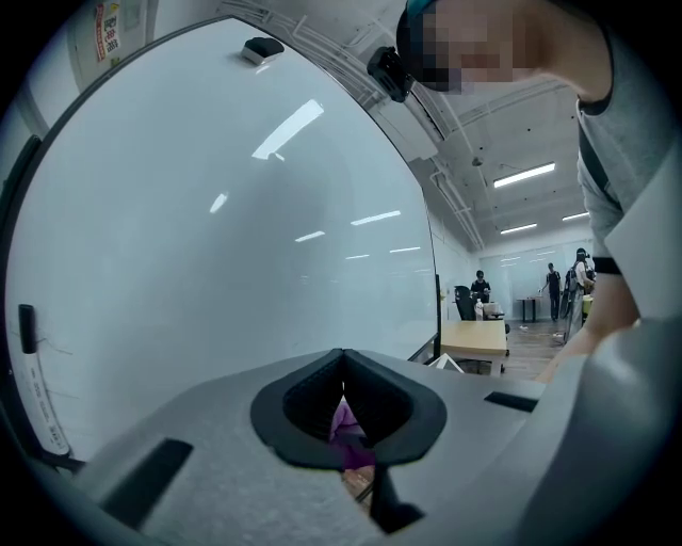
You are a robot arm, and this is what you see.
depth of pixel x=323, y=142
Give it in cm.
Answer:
The camera sees pixel x=323, y=142 at a depth of 26.8 centimetres.
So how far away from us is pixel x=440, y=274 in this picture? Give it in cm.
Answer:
Seen from the camera, pixel x=440, y=274 lies at a depth of 259.9 centimetres.
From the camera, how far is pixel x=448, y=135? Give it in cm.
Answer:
Pixel x=448, y=135 is at a depth of 143.2 centimetres.
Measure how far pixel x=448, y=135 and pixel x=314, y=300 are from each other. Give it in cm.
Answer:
The actual distance between pixel x=448, y=135 and pixel x=314, y=300 is close to 250.3 centimetres.
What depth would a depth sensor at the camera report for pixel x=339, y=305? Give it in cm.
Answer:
Seen from the camera, pixel x=339, y=305 lies at a depth of 25.1 centimetres.
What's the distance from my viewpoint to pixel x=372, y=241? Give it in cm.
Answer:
From the viewpoint of this photo, pixel x=372, y=241 is 34.8 centimetres away.
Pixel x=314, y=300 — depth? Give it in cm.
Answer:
Pixel x=314, y=300 appears at a camera distance of 21.8 centimetres.
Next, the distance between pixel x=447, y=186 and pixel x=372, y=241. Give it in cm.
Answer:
The real-world distance between pixel x=447, y=186 and pixel x=372, y=241 is approximately 287.0 centimetres.
